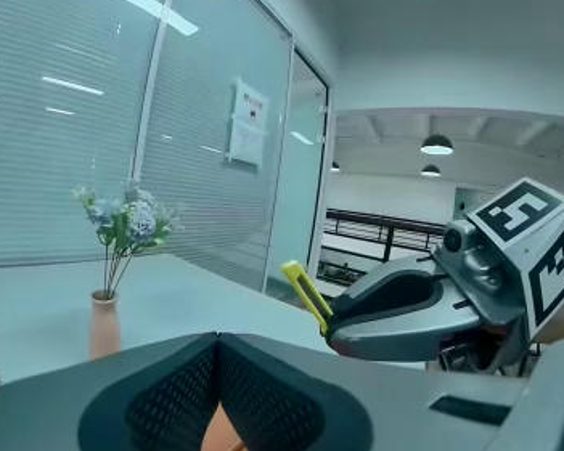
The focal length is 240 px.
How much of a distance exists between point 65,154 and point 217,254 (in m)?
0.958

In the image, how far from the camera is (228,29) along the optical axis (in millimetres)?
1131

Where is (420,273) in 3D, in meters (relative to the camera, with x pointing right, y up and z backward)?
(0.116, -0.040, -0.198)

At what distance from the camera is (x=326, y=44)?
2305 mm

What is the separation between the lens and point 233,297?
0.714 meters

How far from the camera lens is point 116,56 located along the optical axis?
2.136 ft

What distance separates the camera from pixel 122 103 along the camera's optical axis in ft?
2.374

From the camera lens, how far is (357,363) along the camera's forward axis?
7.4cm

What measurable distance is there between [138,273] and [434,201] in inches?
171.36

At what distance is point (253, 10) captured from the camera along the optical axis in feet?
4.186

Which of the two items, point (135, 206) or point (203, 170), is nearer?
point (135, 206)

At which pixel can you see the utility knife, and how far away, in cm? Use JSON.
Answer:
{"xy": [306, 296], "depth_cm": 17.0}

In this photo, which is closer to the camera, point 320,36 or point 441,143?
point 320,36

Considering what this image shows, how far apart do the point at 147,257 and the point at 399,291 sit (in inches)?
37.43

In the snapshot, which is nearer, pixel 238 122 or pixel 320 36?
pixel 238 122

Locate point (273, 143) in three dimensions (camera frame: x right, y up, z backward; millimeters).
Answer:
(-45, 591, -1704)

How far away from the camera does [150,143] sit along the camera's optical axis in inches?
34.39

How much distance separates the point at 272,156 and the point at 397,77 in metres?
1.885
